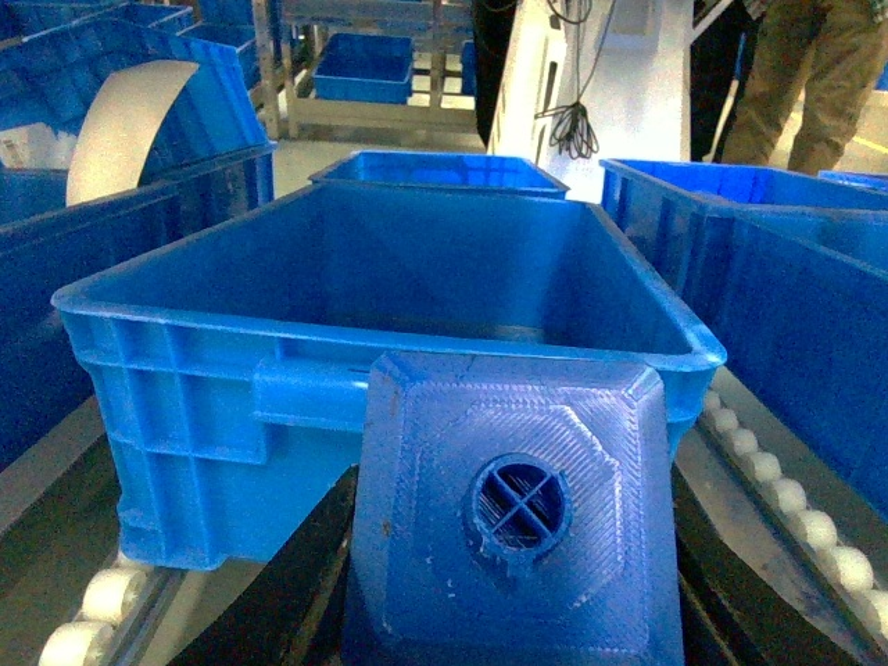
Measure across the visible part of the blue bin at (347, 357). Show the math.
True span ≈ 33.2 cm
Endpoints: (106, 423), (655, 273)
Span in pixels = sqrt((655 - 106)^2 + (423 - 273)^2) = 569 px
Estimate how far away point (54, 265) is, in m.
0.420
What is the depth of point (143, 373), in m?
0.267
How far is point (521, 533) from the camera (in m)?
0.068
